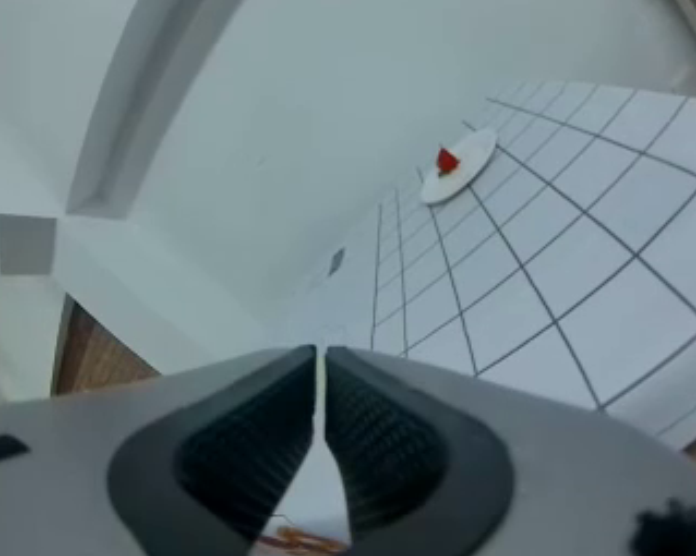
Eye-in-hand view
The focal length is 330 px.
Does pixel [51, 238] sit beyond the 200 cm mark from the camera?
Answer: no
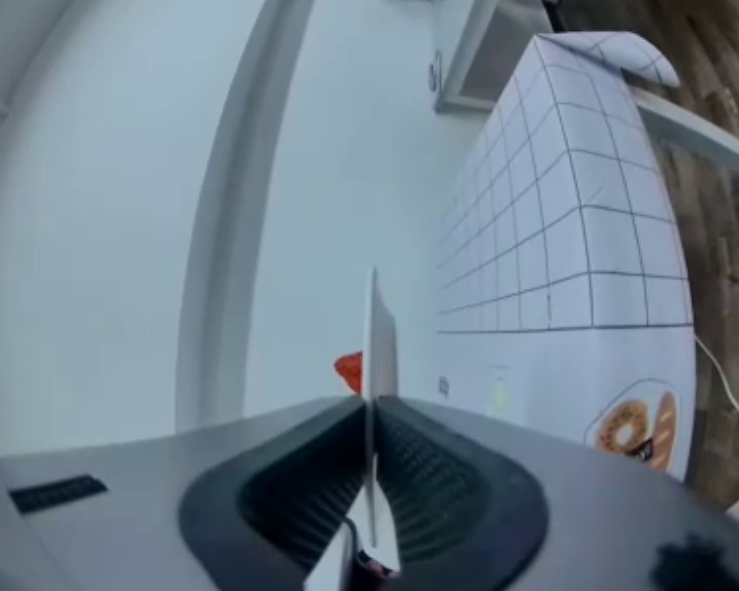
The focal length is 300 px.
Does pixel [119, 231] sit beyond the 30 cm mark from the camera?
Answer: yes
